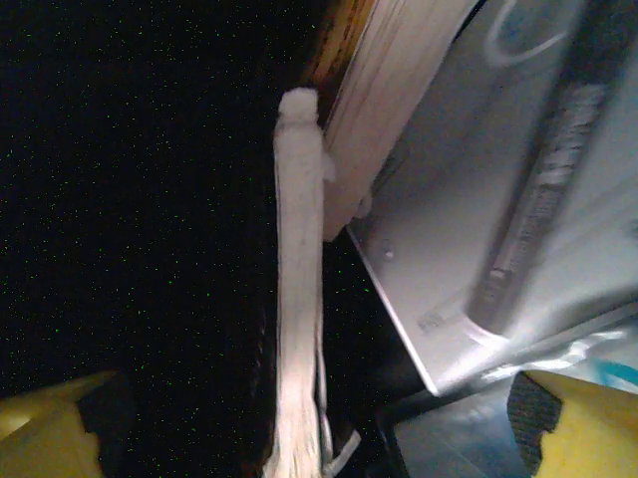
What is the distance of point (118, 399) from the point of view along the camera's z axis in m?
0.09

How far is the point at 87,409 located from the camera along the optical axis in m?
0.08

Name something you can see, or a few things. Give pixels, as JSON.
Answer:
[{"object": "book", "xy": [299, 299]}, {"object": "grey flat cover", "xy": [469, 199]}]

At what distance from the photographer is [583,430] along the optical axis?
69 mm

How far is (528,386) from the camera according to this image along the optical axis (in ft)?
0.28

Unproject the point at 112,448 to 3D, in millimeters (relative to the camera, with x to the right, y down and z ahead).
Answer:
(-46, 46, 87)

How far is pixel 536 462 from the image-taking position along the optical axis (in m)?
0.08

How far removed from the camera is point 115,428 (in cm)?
8.7

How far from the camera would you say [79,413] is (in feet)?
0.25

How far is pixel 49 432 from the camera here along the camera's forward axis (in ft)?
0.22

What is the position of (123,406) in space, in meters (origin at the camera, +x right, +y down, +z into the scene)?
(-0.046, 0.039, 0.092)
